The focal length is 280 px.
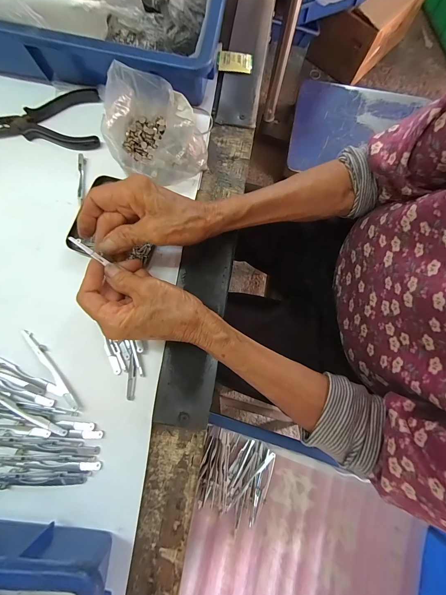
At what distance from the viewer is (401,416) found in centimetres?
23.4

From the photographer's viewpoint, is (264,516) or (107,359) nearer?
(107,359)

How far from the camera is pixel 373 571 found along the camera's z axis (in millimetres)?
427

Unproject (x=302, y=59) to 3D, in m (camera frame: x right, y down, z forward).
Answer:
(0.373, -1.138, 1.264)

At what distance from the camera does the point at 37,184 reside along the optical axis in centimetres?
33.5

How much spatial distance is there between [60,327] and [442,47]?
1911 mm

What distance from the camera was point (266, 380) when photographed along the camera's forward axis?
0.249 meters

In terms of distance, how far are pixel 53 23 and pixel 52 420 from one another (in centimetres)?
46.3

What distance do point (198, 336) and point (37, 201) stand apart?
274mm

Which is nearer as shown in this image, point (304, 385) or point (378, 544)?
point (304, 385)

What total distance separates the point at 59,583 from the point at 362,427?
244 mm

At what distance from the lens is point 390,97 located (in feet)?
3.365

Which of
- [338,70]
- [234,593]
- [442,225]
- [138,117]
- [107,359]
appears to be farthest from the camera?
[338,70]

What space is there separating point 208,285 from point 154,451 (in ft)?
0.558

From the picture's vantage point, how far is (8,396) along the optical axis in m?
0.279

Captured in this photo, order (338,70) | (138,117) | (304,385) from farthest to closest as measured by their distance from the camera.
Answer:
(338,70) > (138,117) > (304,385)

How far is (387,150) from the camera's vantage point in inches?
10.37

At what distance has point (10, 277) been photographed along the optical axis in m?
0.320

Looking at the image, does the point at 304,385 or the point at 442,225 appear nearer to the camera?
the point at 442,225

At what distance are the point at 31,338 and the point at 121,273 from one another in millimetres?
140

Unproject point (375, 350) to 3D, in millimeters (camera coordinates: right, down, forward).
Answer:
(152, 51, 285)

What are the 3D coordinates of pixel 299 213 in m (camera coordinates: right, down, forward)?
(0.083, -0.094, 0.301)

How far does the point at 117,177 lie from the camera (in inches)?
12.56
